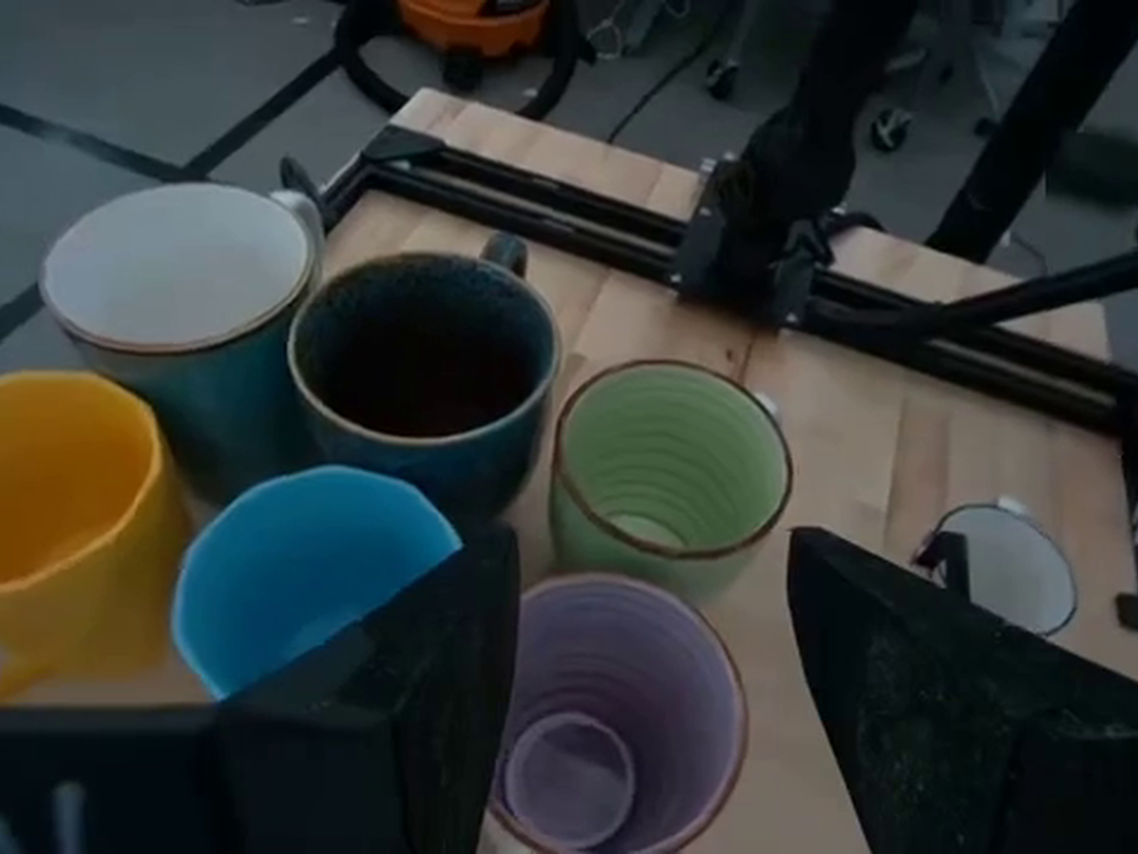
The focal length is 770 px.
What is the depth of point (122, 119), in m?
2.151
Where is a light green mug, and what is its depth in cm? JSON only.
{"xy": [672, 454], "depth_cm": 32.5}
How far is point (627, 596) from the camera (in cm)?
25.1
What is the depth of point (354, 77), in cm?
243.2
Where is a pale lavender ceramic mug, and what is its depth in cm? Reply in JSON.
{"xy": [624, 743], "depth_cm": 28.5}
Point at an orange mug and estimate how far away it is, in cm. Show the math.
Location: (17, 520)
Edge pixels: (0, 377), (35, 681)
Size in pixels = sqrt((35 - 0)^2 + (681 - 377)^2) = 306 px
Physical size ≈ 11.0 cm
Depth = focal length * physical size / size in pixels = 770 * 11.0 / 306 = 27.7 cm
